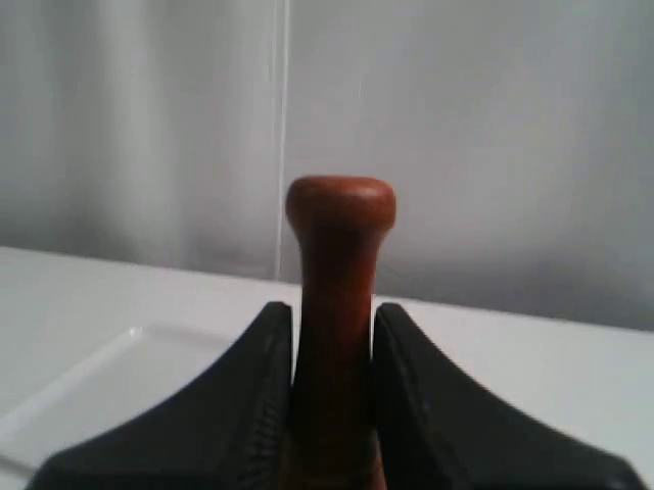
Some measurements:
What's the 3D distance the spot at pixel (x=333, y=426) to the spot at pixel (x=495, y=337) (m)? Answer in a sentence.
The distance from the spot at pixel (x=333, y=426) to the spot at pixel (x=495, y=337) is 0.490 meters.
The pestle at pixel (x=337, y=277) or the tray at pixel (x=93, y=383): which one is farther away from the camera? Answer in a sentence.
In this photo, of the pestle at pixel (x=337, y=277) and the tray at pixel (x=93, y=383), the more distant one is the tray.
Which is further into the scene, the spot at pixel (x=495, y=337) or the spot at pixel (x=89, y=251)? Answer in a sentence.
Comparing the spot at pixel (x=495, y=337) with the spot at pixel (x=89, y=251), the object at greater depth is the spot at pixel (x=89, y=251).
Which is nearer to us in this shot, the spot at pixel (x=495, y=22) or the spot at pixel (x=333, y=426)? Answer in a sentence.
In the depth comparison of the spot at pixel (x=495, y=22) and the spot at pixel (x=333, y=426), the closer one is the spot at pixel (x=333, y=426).
